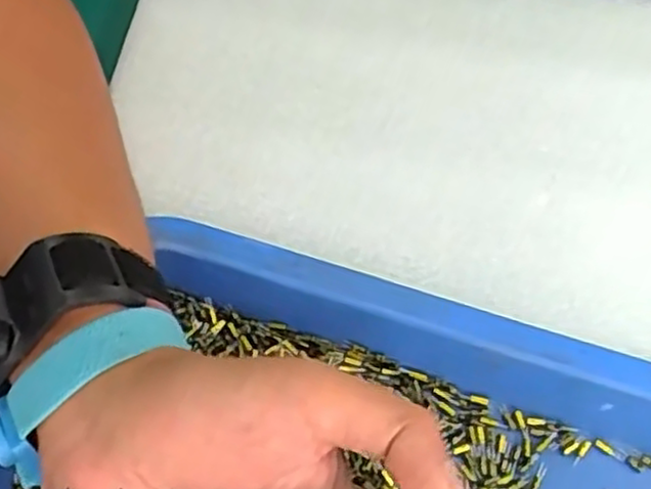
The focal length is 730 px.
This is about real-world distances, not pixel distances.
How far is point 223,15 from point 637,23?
235 millimetres

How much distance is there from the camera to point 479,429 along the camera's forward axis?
1.062 feet

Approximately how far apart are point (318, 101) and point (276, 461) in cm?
22.4

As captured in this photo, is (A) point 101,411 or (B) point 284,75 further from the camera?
(B) point 284,75

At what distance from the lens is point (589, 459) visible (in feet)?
1.048

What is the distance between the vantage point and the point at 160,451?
0.217 m

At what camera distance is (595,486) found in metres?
0.314

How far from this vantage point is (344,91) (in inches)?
15.50

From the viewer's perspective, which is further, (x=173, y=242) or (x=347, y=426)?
(x=173, y=242)

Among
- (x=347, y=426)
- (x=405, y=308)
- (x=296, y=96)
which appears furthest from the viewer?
(x=296, y=96)

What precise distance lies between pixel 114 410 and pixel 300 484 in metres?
0.062

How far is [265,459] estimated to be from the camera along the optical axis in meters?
0.216

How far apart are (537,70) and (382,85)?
8.6 cm

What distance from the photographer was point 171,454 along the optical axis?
0.711ft

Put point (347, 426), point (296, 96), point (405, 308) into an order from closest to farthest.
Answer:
point (347, 426) → point (405, 308) → point (296, 96)

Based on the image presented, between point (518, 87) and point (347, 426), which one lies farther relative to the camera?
point (518, 87)

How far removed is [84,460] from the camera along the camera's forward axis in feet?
0.730

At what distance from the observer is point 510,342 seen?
0.306 metres

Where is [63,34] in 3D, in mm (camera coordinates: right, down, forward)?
(-119, -95, 337)

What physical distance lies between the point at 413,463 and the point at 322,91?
0.742 ft

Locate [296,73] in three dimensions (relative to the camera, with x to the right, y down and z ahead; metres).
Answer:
(-0.016, -0.090, 0.394)

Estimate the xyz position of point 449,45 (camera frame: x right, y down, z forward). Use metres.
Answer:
(0.068, -0.109, 0.411)

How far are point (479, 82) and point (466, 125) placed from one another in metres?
0.026
